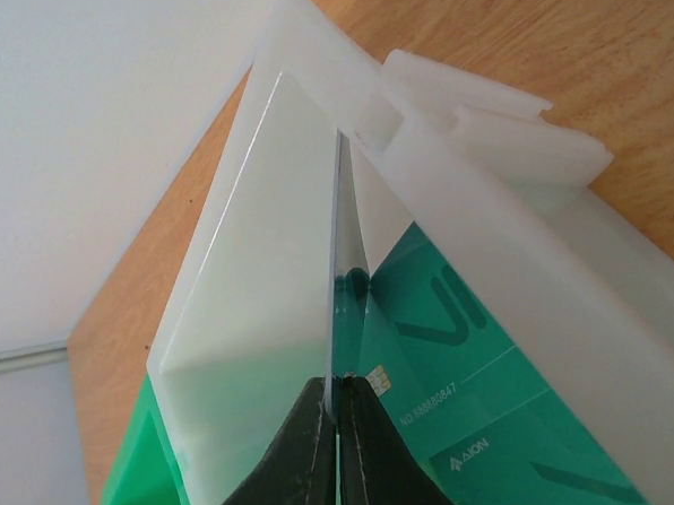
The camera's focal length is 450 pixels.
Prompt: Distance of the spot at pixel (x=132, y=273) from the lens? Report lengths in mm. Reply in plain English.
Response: 418 mm from the camera.

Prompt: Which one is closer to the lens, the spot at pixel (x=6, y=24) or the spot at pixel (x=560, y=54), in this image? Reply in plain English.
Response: Pretty sure it's the spot at pixel (x=560, y=54).

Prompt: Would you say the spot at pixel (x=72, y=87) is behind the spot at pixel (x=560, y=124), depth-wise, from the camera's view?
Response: yes

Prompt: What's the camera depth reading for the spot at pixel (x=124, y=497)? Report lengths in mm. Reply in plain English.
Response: Its depth is about 191 mm.

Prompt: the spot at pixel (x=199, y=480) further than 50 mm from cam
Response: yes

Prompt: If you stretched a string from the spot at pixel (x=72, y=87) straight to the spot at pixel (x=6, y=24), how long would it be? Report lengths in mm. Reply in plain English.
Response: About 43 mm, straight-line.

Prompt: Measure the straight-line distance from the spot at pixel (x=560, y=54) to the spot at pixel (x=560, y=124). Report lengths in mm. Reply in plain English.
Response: Straight line: 18 mm.

